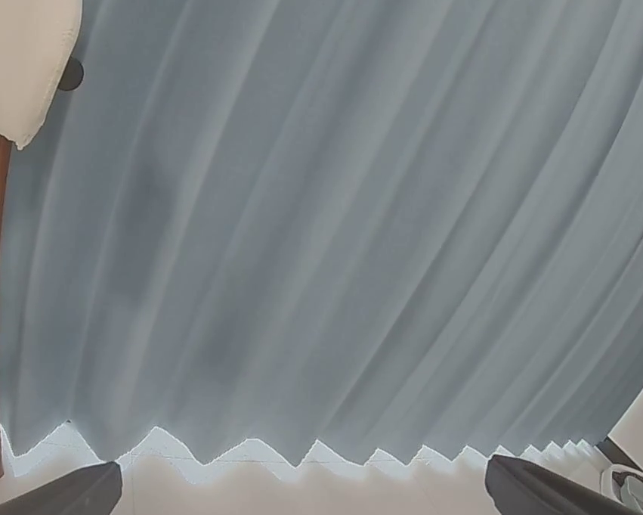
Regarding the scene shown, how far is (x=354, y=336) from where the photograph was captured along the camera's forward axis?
788 millimetres

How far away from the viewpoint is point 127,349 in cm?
59.5

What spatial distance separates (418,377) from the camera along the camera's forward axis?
90.8 cm

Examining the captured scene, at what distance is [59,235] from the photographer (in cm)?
48.8

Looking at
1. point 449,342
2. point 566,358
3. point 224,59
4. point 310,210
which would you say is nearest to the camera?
point 224,59

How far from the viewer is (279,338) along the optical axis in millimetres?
720

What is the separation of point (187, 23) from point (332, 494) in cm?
102.6

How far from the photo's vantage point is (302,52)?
517 millimetres

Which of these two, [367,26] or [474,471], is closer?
[367,26]

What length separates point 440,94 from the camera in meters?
0.61

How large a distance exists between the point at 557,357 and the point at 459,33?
97.4 centimetres

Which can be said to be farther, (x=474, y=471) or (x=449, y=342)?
(x=474, y=471)

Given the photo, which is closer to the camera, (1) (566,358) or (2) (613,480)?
(1) (566,358)

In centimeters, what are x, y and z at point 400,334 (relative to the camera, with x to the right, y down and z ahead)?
(17.8, 17.1, 85.7)

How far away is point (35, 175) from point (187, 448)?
0.65 meters

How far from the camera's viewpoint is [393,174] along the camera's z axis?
64.6 cm

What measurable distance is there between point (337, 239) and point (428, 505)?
2.723 ft

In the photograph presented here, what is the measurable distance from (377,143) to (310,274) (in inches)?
9.12

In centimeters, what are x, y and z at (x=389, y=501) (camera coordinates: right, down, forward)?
(19.0, 65.0, 93.6)

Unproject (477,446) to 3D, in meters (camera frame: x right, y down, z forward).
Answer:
(0.530, 0.625, 1.182)

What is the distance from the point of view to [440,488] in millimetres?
1051

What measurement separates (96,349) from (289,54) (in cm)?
58.6

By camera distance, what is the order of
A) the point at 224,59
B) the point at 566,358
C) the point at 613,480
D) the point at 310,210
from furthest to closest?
the point at 613,480, the point at 566,358, the point at 310,210, the point at 224,59
